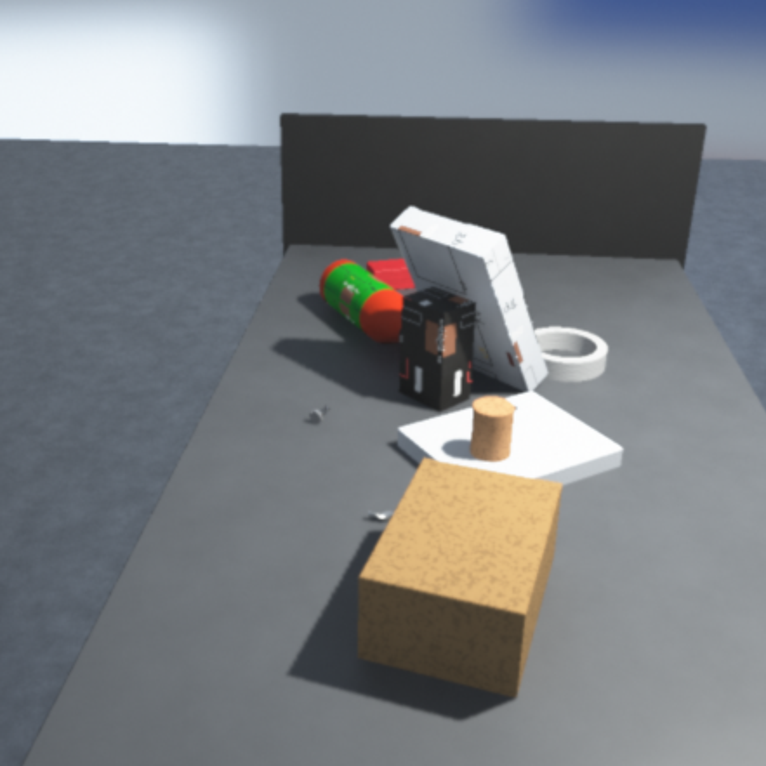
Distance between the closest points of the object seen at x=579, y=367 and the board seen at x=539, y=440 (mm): 76
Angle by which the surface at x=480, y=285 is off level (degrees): 62
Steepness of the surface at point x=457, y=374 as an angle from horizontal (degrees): 90
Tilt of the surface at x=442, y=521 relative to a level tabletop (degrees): 0
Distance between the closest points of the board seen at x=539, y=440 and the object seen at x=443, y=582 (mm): 42
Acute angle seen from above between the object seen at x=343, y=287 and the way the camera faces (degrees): 29
